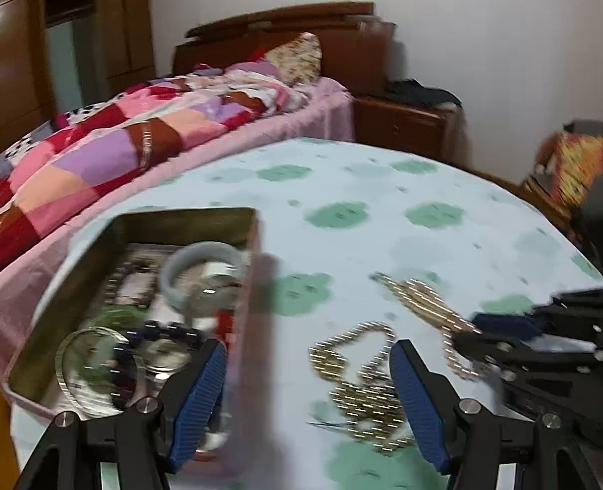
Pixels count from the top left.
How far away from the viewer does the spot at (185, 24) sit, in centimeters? Close to 227.5 centimeters.
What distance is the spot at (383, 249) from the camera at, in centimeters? It's roughly 27.1 centimeters from the lens.
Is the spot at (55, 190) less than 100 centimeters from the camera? Yes
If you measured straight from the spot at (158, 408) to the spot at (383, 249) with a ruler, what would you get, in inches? It's about 9.3 inches.
